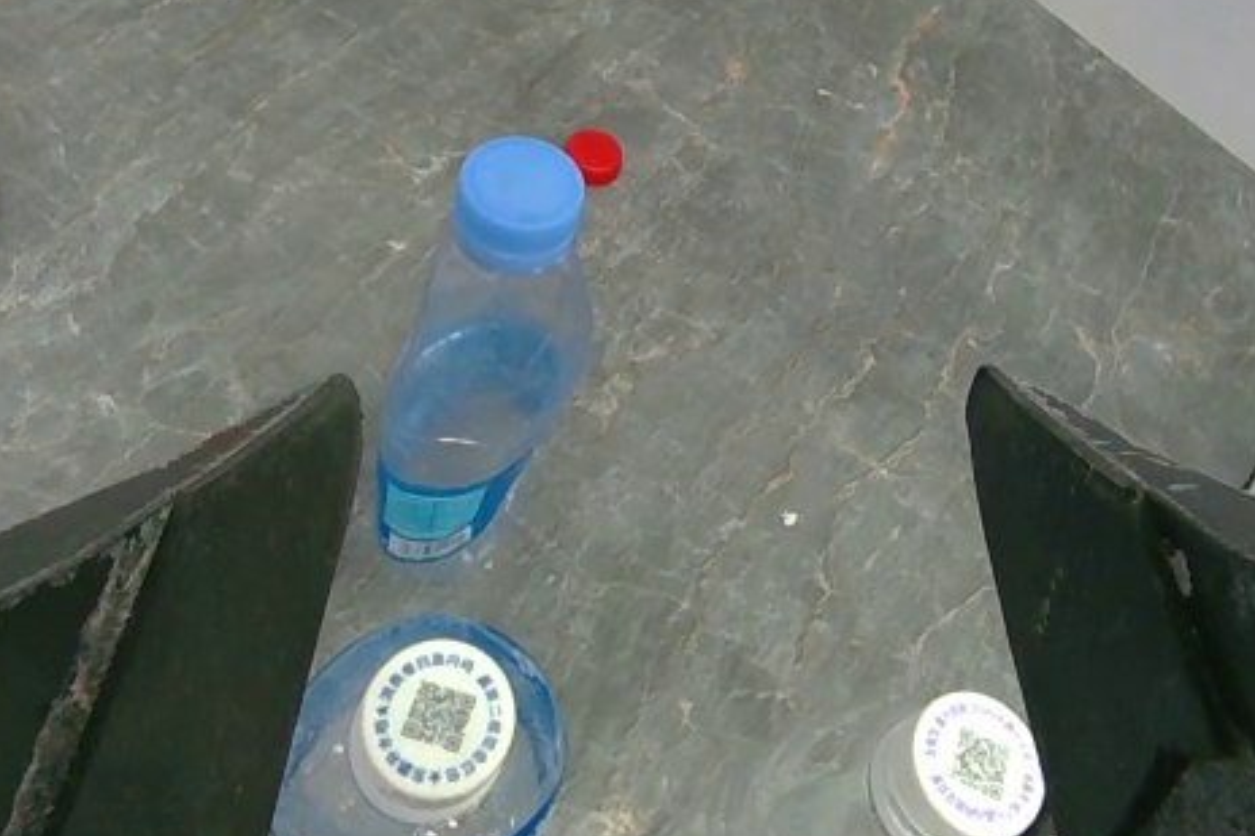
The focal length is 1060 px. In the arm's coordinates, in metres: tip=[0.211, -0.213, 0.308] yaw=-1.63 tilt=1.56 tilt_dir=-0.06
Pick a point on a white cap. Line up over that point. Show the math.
White cap: pixel (434, 726)
Spot straight below the gripper: (537, 686)
Error right in the picture ≈ -0.024 m
Error up in the picture ≈ -0.021 m
Picture right, in the arm's axes = (cos(yaw), sin(yaw)) = (cos(-1.63), sin(-1.63)) = (-0.059, -0.998)
Picture up, in the arm's axes = (-sin(yaw), cos(yaw)) = (0.998, -0.059)
Move = error right * picture right + error up * picture up = -0.024 * (-0.059, -0.998) + (-0.021) * (0.998, -0.059) = (-0.020, 0.025) m
Goal = tip + move = (0.211, -0.213) + (-0.020, 0.025) = (0.191, -0.188) m
Length of the move = sqrt((-0.020)^2 + 0.025^2) = 0.032 m
Already lined up (within 0.02 m)? 0.032 >= 0.02, so no
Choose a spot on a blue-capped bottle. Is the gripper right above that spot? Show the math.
Blue-capped bottle: pixel (501, 347)
Spot straight below the gripper: (537, 686)
Error right in the picture ≈ -0.018 m
Error up in the picture ≈ 0.088 m
Picture right, in the arm's axes = (cos(yaw), sin(yaw)) = (cos(-1.63), sin(-1.63)) = (-0.059, -0.998)
Picture up, in the arm's axes = (-sin(yaw), cos(yaw)) = (0.998, -0.059)
Move = error right * picture right + error up * picture up = -0.018 * (-0.059, -0.998) + 0.088 * (0.998, -0.059) = (0.089, 0.013) m
Goal = tip + move = (0.211, -0.213) + (0.089, 0.013) = (0.300, -0.200) m
Length of the move = sqrt(0.089^2 + 0.013^2) = 0.090 m
Lined up (within 0.02 m)? 0.090 >= 0.02, so no
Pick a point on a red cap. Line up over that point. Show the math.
Red cap: pixel (601, 150)
Spot straight below the gripper: (537, 686)
Error right in the picture ≈ 0.029 m
Error up in the picture ≈ 0.329 m
Picture right, in the arm's axes = (cos(yaw), sin(yaw)) = (cos(-1.63), sin(-1.63)) = (-0.059, -0.998)
Picture up, in the arm's axes = (-sin(yaw), cos(yaw)) = (0.998, -0.059)
Move = error right * picture right + error up * picture up = 0.029 * (-0.059, -0.998) + 0.329 * (0.998, -0.059) = (0.327, -0.048) m
Goal = tip + move = (0.211, -0.213) + (0.327, -0.048) = (0.538, -0.261) m
Length of the move = sqrt(0.327^2 + (-0.048)^2) = 0.331 m
Already lined up (within 0.02 m)? 0.331 >= 0.02, so no
